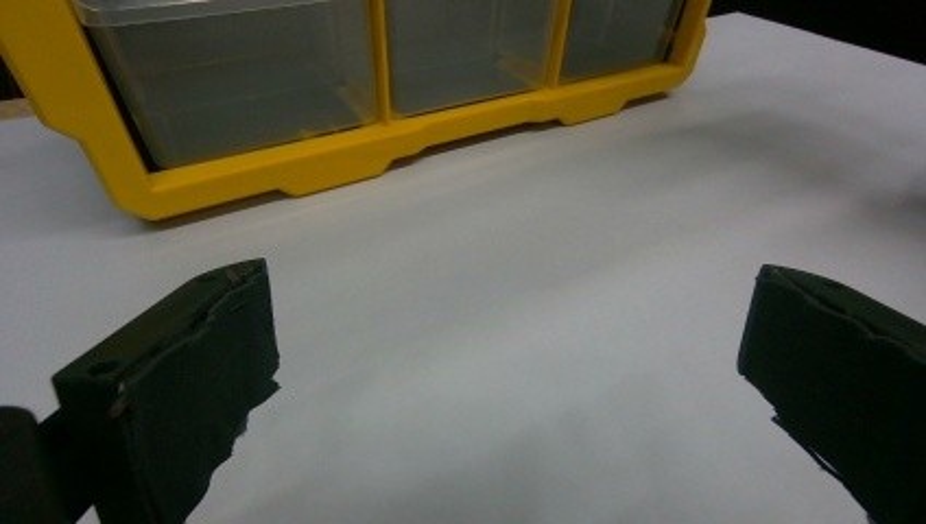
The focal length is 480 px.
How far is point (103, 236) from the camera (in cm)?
22.2
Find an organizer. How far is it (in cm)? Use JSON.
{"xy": [226, 101], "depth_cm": 22.0}
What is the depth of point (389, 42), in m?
0.24
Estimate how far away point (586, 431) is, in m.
0.16
